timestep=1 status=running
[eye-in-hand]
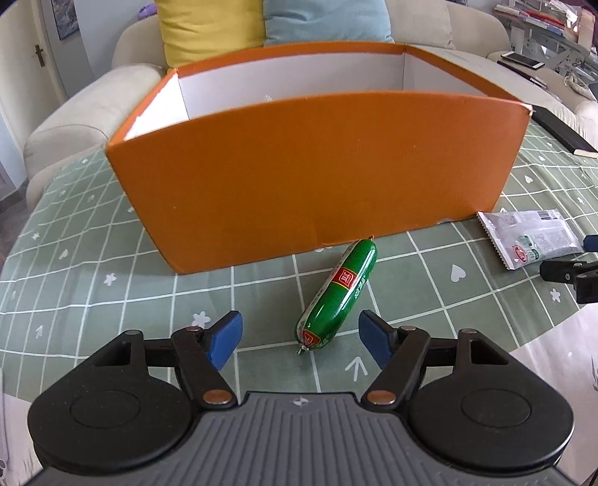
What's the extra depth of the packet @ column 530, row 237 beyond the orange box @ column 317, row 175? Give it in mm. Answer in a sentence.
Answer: Behind the orange box @ column 317, row 175, at a greater camera distance, sits the packet @ column 530, row 237, by 31 millimetres.
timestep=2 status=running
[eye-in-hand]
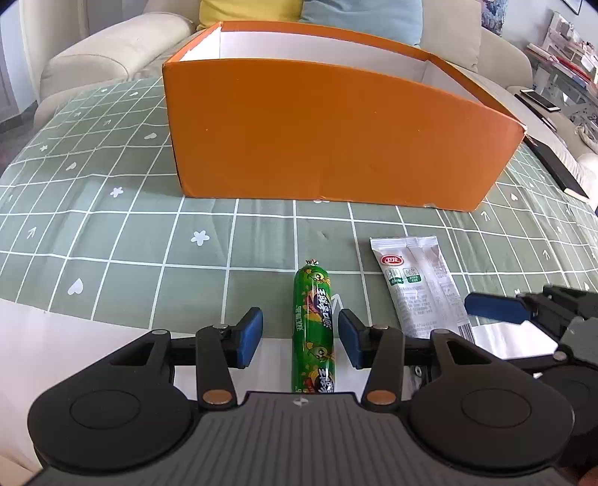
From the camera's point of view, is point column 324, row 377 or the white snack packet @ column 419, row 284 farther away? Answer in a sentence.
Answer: Comparing how far the white snack packet @ column 419, row 284 and point column 324, row 377 are from the camera, the farther is the white snack packet @ column 419, row 284.
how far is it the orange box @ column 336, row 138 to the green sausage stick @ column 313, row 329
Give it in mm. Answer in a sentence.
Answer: The orange box @ column 336, row 138 and the green sausage stick @ column 313, row 329 sit about 128 millimetres from each other.
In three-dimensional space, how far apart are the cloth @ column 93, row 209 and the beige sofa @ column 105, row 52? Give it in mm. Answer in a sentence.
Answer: A string stretched from the cloth @ column 93, row 209 to the beige sofa @ column 105, row 52 would measure 551 millimetres.
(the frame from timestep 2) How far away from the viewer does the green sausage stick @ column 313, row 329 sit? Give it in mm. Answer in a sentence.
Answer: As far as I can tell, the green sausage stick @ column 313, row 329 is 137 millimetres from the camera.
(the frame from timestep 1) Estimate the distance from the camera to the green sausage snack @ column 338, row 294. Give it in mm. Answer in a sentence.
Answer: As far as I can tell, the green sausage snack @ column 338, row 294 is 161 millimetres from the camera.
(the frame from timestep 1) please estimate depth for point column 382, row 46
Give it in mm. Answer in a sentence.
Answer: The z-distance from the camera to point column 382, row 46 is 271 millimetres.
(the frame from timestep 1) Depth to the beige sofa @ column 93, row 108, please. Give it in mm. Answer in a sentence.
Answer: The depth at the beige sofa @ column 93, row 108 is 485 millimetres.
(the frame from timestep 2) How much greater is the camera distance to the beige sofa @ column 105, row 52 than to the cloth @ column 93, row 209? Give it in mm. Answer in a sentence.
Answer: Taking the cloth @ column 93, row 209 as the reference, the beige sofa @ column 105, row 52 is farther away by 208 millimetres.
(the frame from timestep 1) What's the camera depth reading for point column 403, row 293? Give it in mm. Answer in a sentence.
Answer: The range from the camera to point column 403, row 293 is 182 millimetres.
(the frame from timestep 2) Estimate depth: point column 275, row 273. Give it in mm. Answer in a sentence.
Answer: The distance from the camera to point column 275, row 273 is 189 millimetres.
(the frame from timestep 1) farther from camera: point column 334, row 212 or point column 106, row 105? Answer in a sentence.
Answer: Of point column 334, row 212 and point column 106, row 105, the more distant from the viewpoint is point column 106, row 105.
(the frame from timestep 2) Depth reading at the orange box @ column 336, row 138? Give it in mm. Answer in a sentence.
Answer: Looking through the camera, the orange box @ column 336, row 138 is about 183 millimetres away.
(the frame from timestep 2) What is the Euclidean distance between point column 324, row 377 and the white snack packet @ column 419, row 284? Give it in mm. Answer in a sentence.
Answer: The white snack packet @ column 419, row 284 lies at a distance from point column 324, row 377 of about 103 millimetres.
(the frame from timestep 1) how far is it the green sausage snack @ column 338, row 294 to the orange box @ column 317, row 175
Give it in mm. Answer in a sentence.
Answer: The estimated distance from the orange box @ column 317, row 175 to the green sausage snack @ column 338, row 294 is 70 millimetres.
